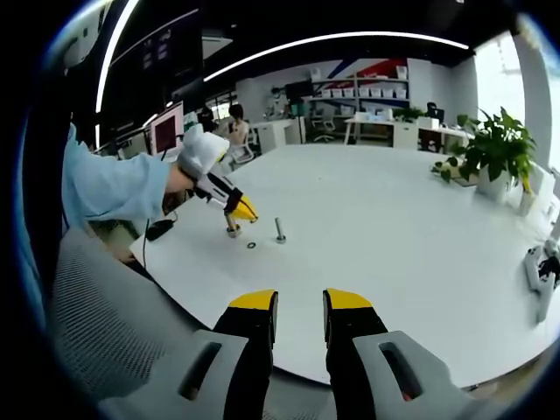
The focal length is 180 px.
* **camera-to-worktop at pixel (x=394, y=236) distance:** 362 mm.
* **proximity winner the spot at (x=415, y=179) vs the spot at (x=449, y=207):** The spot at (x=449, y=207).
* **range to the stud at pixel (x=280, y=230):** 408 mm.
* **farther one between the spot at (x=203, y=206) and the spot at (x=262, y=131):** The spot at (x=262, y=131).
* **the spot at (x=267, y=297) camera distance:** 90 mm.
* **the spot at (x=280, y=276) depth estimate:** 322 mm.
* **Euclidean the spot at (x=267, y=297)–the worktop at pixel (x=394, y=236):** 362 mm.
